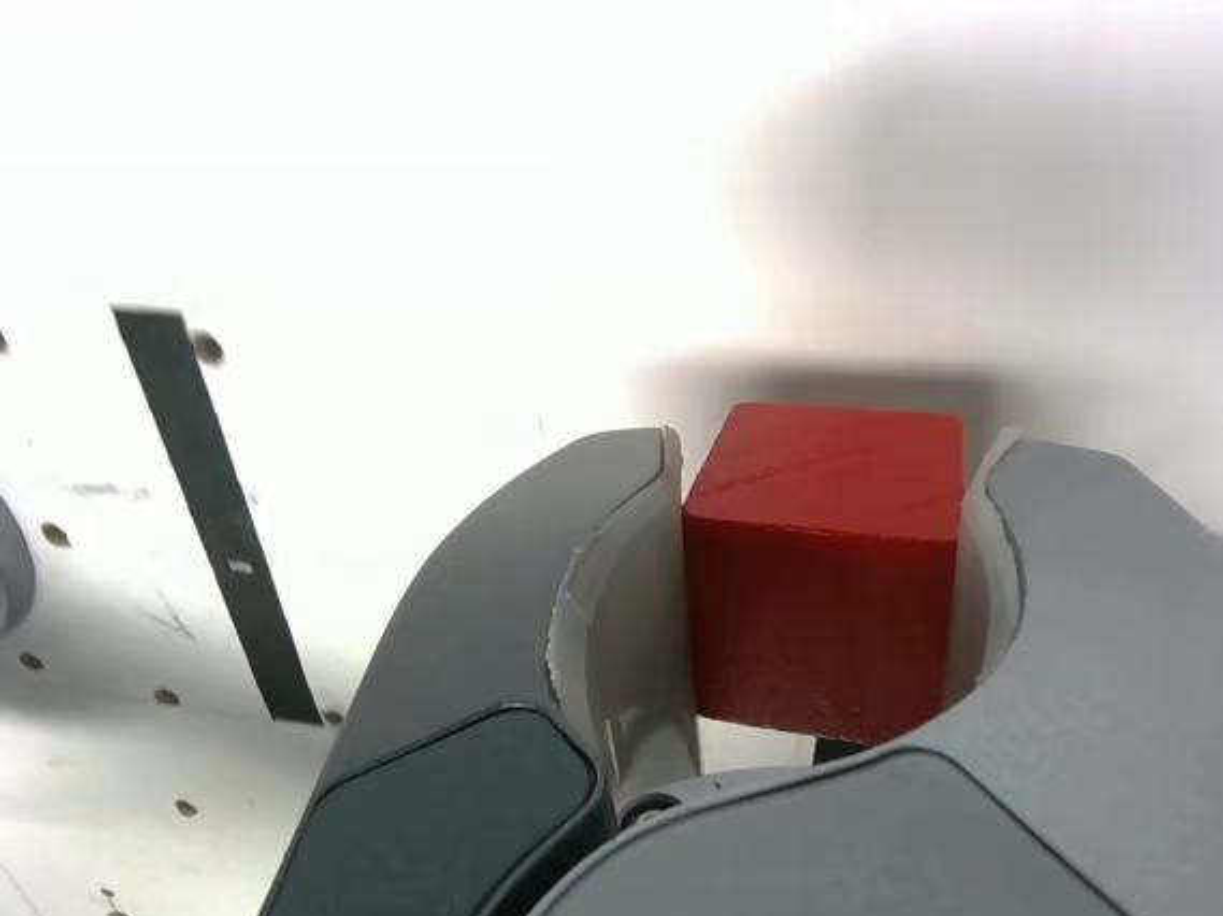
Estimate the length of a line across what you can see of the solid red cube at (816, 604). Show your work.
True size ≈ 5.4 cm
Opposite edges: (809, 733), (828, 409)
Size in the image = √((828 − 809)² + (733 − 409)²) = 325 px
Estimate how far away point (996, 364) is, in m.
0.185
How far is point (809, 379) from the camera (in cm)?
19.4
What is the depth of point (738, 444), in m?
0.137
